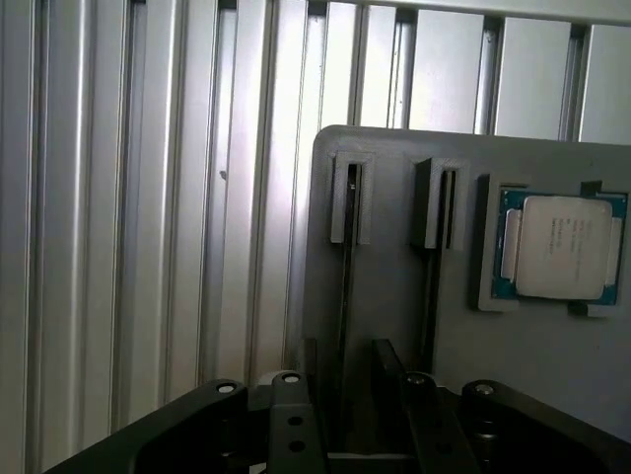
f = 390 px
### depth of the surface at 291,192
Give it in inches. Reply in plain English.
The range from the camera to the surface at 291,192 is 7.0 inches.

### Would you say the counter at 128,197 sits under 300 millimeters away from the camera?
Yes.

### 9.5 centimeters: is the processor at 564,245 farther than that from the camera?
Yes.

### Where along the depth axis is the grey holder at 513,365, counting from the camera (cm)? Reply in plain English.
The grey holder at 513,365 has a depth from the camera of 17.4 centimeters.

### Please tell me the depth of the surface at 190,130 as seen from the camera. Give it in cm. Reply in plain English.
The depth of the surface at 190,130 is 17.7 centimeters.

